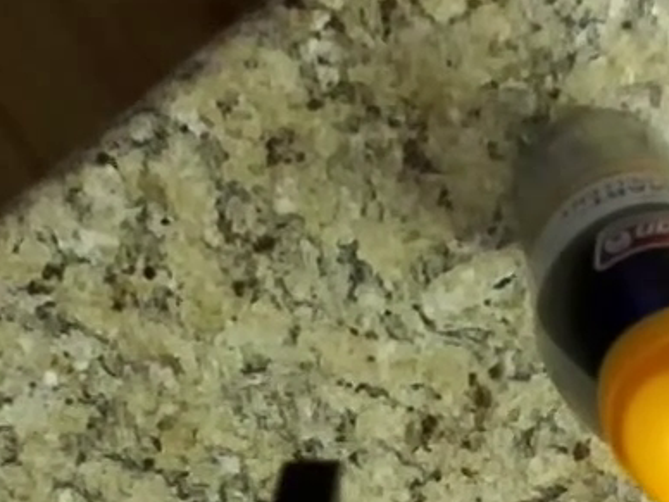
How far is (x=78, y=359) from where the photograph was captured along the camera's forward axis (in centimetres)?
42.8

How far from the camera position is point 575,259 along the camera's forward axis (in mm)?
262

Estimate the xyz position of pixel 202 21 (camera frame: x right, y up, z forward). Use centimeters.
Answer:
(-12.4, 22.0, 127.1)

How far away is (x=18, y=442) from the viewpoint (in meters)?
0.44

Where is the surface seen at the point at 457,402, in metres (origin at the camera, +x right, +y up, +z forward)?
(0.041, -0.051, 0.417)

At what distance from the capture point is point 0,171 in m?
1.33

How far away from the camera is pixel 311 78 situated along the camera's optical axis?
39.7cm

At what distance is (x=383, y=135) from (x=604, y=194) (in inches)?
4.87

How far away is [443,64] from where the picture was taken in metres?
0.39

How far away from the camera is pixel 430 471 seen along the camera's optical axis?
0.42 m

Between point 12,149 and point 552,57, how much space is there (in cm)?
101.2

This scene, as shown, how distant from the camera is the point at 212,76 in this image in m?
0.40

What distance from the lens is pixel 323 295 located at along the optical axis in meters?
0.41

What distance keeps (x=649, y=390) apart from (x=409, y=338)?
0.21 metres

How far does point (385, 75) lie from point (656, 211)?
0.15 metres

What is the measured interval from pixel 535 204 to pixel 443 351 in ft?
0.32

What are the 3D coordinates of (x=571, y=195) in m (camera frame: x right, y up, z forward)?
(0.056, 0.013, 0.298)

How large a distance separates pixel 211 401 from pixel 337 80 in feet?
0.38
